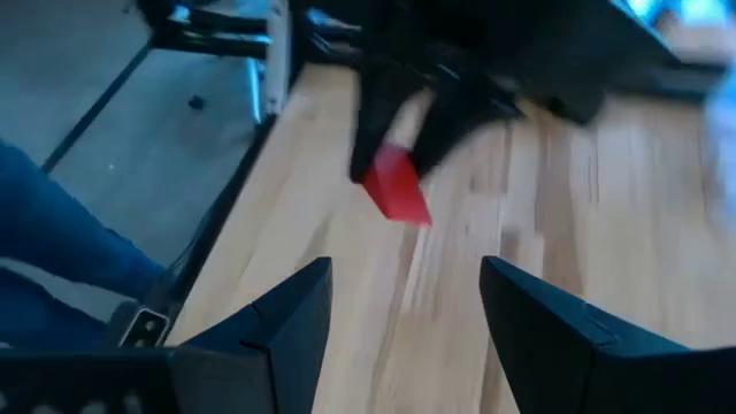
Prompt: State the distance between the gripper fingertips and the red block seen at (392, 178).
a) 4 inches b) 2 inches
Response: a

